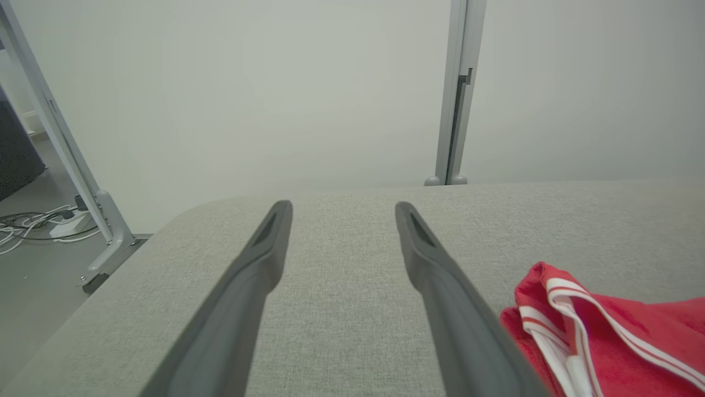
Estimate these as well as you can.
Prompt: Determine whether the metal frame leg seen at [104, 220] is located at a distance greater than 50 centimeters from the camera.
Response: Yes.

Prompt: Please tell me the depth of the point at [433, 16] as seen from the camera. Give it in cm. Reply in plain English.
Response: Somewhere near 56.3 centimeters.

Prompt: Let me know the depth of the point at [105, 148]. Give it in cm. Reply in plain English.
Response: I'd say 76.1 centimeters.

Prompt: Next, the distance between the metal frame leg seen at [104, 220] and the point at [384, 283]. Give it in cm. Reply in plain English.
Response: roughly 103.9 centimeters

Prompt: Which is more close to camera, the point at [277, 225] or the point at [354, 237]? Reply in plain English.
Response: I'd say the point at [277, 225].

Prompt: How distant is the point at [354, 237] from the point at [221, 154] in cm? Reply in plain English.
Response: Close to 58.7 centimeters.

Prompt: Is it the case that the point at [166, 218] is closer to the camera than the point at [384, 283]?
Response: No.

Prompt: How far does the point at [105, 148] sit from the point at [166, 218] in cm? Reply in plain English.
Response: That's roughly 26.7 centimeters.

